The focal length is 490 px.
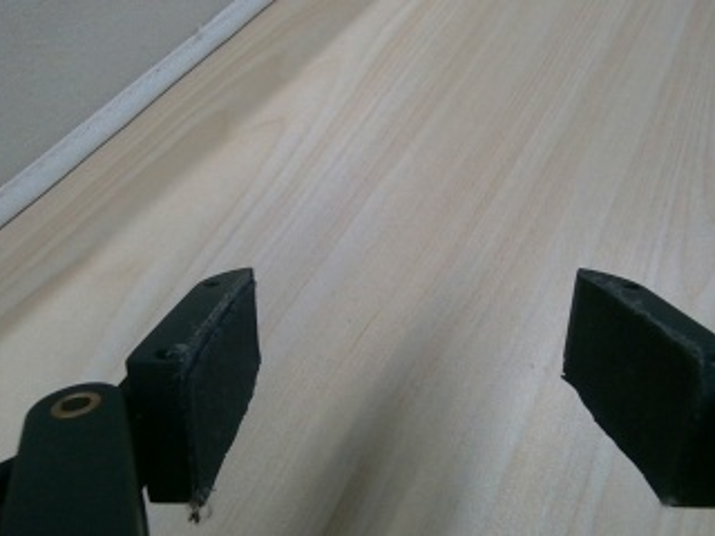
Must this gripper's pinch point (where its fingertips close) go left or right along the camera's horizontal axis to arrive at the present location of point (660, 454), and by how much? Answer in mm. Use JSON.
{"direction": "right", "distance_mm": 33}

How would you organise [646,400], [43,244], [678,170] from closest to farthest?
[646,400], [43,244], [678,170]

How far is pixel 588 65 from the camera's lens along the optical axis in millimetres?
221

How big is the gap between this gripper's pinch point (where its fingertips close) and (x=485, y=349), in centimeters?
5.8

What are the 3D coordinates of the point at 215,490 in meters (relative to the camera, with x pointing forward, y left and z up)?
(0.137, 0.040, -0.062)

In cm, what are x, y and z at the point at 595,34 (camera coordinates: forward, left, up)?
(23.2, -11.6, 11.4)

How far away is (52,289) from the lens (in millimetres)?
160

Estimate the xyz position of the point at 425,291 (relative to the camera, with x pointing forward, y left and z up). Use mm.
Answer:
(167, -24, -8)

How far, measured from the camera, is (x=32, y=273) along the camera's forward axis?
0.529 ft

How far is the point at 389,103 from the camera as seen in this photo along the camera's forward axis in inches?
8.00

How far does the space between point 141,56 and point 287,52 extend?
60 mm

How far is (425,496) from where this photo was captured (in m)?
0.14

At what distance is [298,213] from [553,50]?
0.487 feet

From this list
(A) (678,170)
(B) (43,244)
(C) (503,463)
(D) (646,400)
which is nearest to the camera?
(D) (646,400)

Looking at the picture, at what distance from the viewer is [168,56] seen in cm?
19.6

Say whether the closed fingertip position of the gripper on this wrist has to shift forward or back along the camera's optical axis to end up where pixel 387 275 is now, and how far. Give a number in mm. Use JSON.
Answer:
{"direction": "forward", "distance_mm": 55}

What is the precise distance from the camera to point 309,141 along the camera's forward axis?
0.630 ft

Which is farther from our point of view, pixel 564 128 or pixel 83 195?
pixel 564 128

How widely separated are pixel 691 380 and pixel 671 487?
0.67 inches

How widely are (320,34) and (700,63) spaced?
18.2cm

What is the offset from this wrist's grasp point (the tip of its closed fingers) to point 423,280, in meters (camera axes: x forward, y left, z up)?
(0.055, -0.010, 0.003)

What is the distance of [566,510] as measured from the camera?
0.14 metres

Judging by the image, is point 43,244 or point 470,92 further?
point 470,92

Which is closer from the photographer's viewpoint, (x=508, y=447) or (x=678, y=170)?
(x=508, y=447)

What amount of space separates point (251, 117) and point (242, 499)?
0.14m

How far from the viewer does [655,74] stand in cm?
22.2

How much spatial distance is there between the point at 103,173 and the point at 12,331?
0.06 meters
